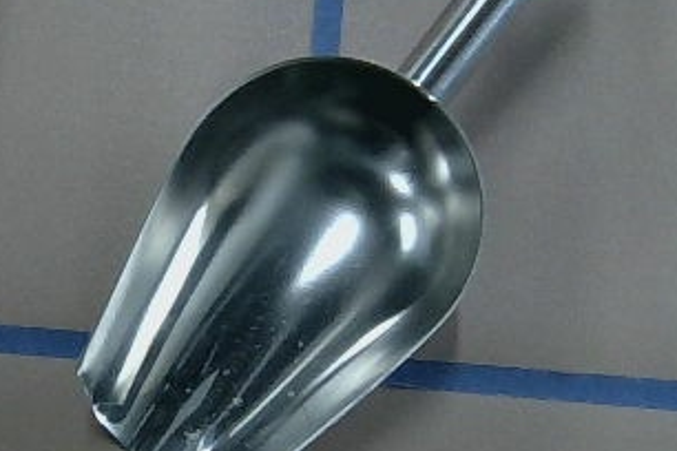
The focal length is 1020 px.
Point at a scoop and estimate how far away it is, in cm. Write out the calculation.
Position in the image: (313, 228)
Opposite edges: (297, 59), (479, 241)
Size in the image = sqrt((479 - 297)^2 + (241 - 59)^2) = 257 px
True size: about 7.8 cm
Depth = focal length * true size / size in the image = 1020 * 7.8 / 257 = 31.0 cm
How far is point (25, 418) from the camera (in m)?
0.356
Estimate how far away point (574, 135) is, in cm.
34.9
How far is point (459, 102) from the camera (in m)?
0.353
